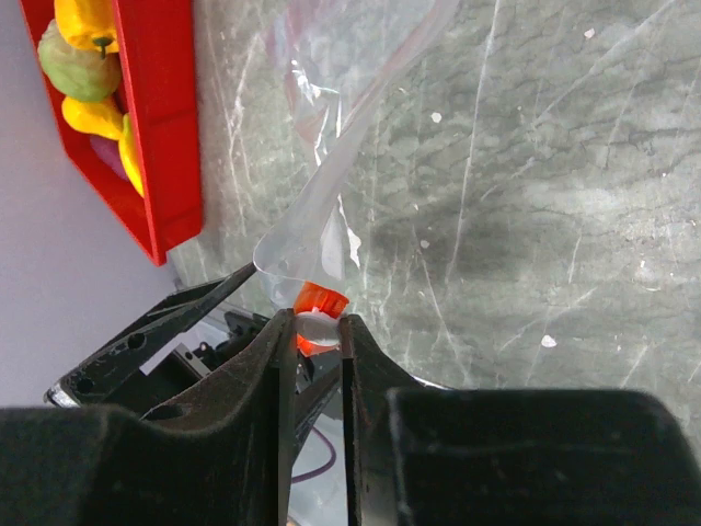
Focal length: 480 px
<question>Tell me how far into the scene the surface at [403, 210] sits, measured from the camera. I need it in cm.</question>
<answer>35.3</answer>
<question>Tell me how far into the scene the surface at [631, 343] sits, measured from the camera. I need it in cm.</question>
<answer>26.7</answer>
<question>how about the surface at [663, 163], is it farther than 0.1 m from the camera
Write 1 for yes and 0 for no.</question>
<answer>1</answer>
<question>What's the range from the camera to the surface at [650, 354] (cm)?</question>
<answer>26.3</answer>
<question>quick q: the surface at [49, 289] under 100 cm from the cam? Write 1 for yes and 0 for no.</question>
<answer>1</answer>
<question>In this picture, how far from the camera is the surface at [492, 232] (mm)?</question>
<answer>304</answer>
